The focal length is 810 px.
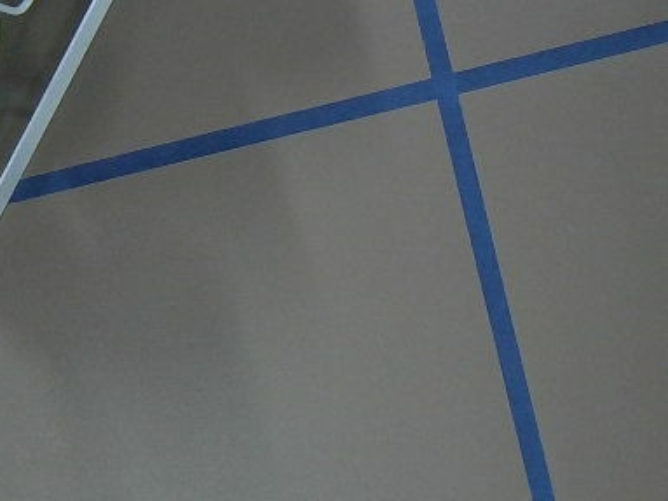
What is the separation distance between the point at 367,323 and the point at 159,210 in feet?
0.359

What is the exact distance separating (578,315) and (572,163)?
0.069 meters

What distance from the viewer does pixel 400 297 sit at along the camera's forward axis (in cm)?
37.2

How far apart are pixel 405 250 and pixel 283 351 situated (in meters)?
0.073

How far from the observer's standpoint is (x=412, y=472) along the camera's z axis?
14.78 inches

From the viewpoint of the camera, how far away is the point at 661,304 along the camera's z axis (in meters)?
0.355

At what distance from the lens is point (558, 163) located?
1.175 ft

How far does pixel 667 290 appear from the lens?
0.354 metres

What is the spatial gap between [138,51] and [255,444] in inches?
7.46

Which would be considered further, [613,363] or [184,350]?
[184,350]

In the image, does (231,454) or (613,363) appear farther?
(231,454)

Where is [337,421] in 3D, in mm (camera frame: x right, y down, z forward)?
(2, 78, 379)

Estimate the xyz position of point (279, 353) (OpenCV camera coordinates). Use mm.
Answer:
(-24, 47, 381)

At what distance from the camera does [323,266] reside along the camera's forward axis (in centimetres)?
37.6

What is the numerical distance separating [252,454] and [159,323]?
2.91 inches

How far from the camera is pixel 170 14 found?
1.247 feet

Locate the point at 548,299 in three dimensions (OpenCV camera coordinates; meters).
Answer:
(0.097, 0.022, 0.362)

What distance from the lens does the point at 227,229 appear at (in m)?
0.382

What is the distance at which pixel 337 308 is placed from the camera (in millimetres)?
376

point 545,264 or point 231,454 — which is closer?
point 545,264

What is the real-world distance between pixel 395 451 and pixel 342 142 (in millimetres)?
143
